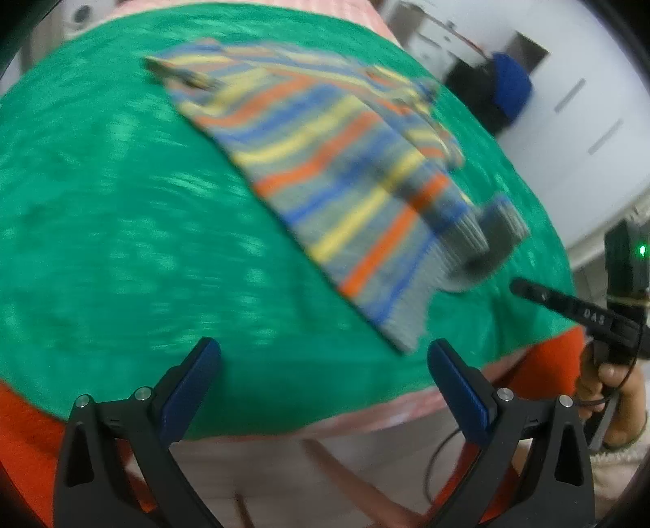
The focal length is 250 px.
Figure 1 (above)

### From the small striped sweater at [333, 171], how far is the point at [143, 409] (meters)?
~0.185 meters

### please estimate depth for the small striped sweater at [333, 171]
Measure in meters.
~0.181 meters

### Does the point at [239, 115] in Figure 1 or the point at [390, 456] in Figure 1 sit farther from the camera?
the point at [390, 456] in Figure 1

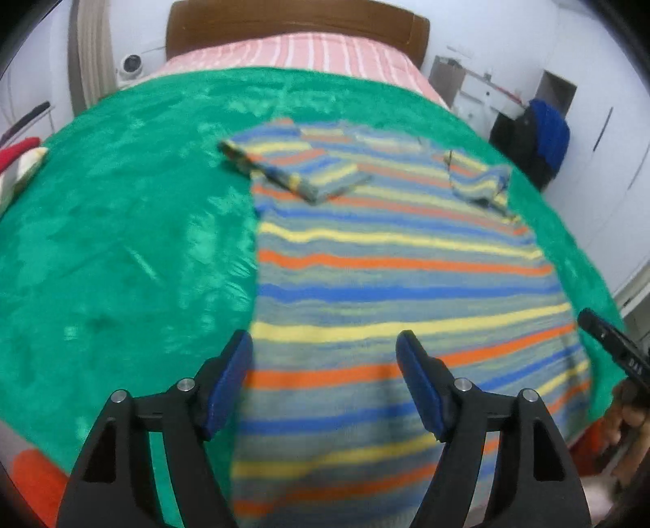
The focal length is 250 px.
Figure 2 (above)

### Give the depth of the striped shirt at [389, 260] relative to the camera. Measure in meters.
~0.202 meters

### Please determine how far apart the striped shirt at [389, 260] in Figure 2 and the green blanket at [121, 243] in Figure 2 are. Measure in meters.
~0.238 meters

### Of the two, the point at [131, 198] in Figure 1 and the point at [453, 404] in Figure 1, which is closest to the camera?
the point at [453, 404] in Figure 1

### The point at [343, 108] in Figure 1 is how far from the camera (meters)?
~0.181 meters

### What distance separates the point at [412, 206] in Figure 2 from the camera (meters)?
~0.259 meters

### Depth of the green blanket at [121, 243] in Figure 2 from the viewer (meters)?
~0.172 meters

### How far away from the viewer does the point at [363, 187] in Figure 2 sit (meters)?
~0.266 meters

